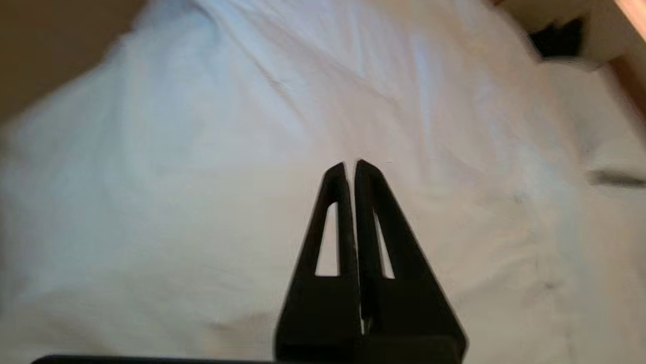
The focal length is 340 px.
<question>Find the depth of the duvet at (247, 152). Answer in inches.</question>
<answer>14.4 in</answer>
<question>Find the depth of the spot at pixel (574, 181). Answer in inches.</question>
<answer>37.7 in</answer>
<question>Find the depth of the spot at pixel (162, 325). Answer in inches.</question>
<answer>11.8 in</answer>
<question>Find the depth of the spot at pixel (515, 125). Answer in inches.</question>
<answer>44.6 in</answer>
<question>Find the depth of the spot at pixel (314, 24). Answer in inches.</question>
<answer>21.4 in</answer>
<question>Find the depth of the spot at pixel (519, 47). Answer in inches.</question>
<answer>67.1 in</answer>
